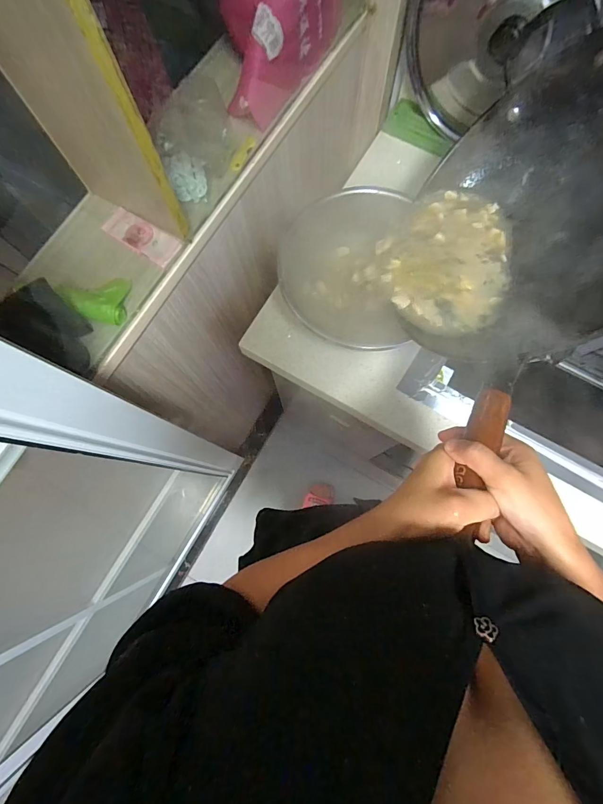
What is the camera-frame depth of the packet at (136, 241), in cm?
50.5
